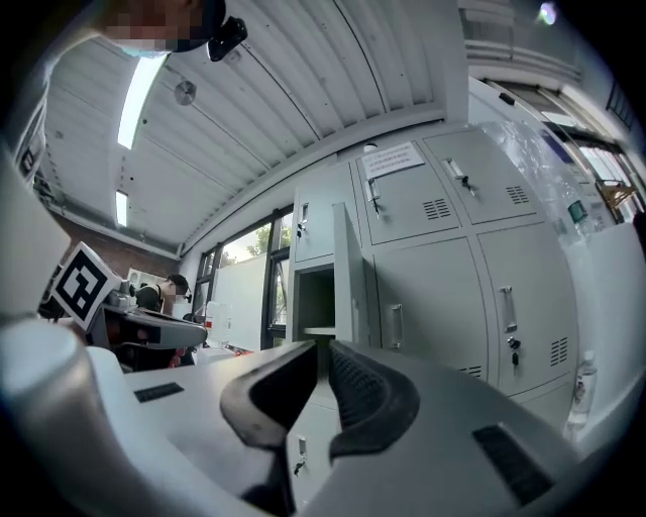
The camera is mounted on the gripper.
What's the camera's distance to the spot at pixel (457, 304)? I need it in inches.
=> about 11.0 in
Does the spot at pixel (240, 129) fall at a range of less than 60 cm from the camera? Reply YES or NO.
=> NO
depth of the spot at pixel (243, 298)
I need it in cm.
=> about 191.6 cm
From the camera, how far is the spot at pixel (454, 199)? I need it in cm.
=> about 34.2 cm
